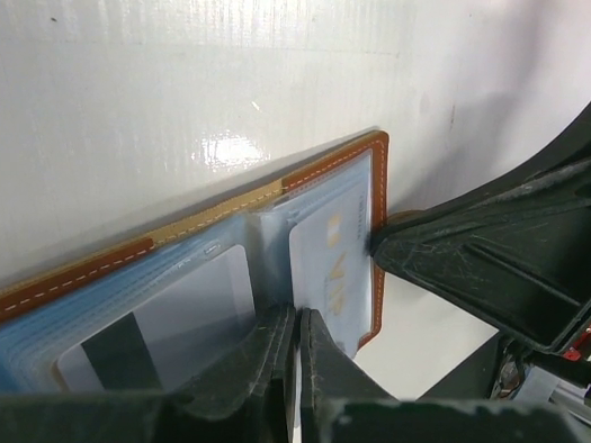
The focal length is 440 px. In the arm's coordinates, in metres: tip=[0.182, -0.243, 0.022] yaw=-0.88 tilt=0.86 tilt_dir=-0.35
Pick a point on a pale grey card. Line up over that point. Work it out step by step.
Pale grey card: pixel (331, 261)
Spot straight below the gripper: (268, 295)
Offset right in the image ≈ 0.023 m
Offset up in the image ≈ 0.009 m
Image right, in the arm's axes = (cos(yaw), sin(yaw)) = (cos(-0.88), sin(-0.88)) = (0.637, -0.771)
Image up, in the arm's axes = (-sin(yaw), cos(yaw)) = (0.771, 0.637)
Move = offset right × image right + offset up × image up = 0.023 × (0.637, -0.771) + 0.009 × (0.771, 0.637) = (0.022, -0.012) m
Target = tip + move = (0.182, -0.243) + (0.022, -0.012) = (0.204, -0.255) m
Distance to move = √(0.022² + (-0.012)²) = 0.025 m
Lined up before the move (within 0.02 m)? 0.025 ≥ 0.02, so no
